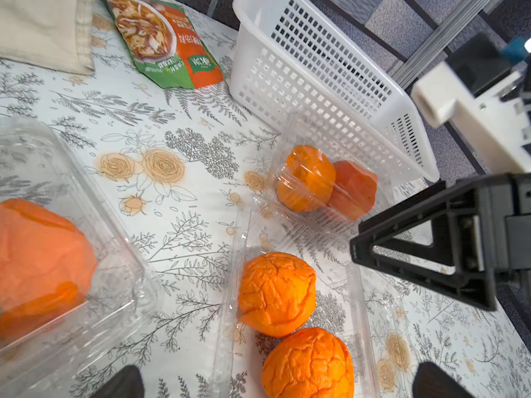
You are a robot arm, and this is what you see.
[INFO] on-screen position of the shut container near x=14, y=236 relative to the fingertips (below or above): Above.
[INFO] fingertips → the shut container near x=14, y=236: 14.0 cm.
